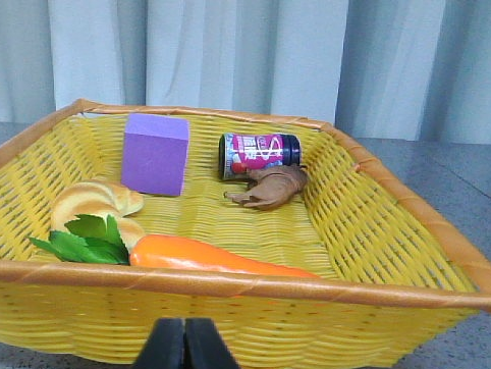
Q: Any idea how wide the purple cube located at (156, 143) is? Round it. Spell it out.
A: Six centimetres.
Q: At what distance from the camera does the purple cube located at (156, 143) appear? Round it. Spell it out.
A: Forty-six centimetres.
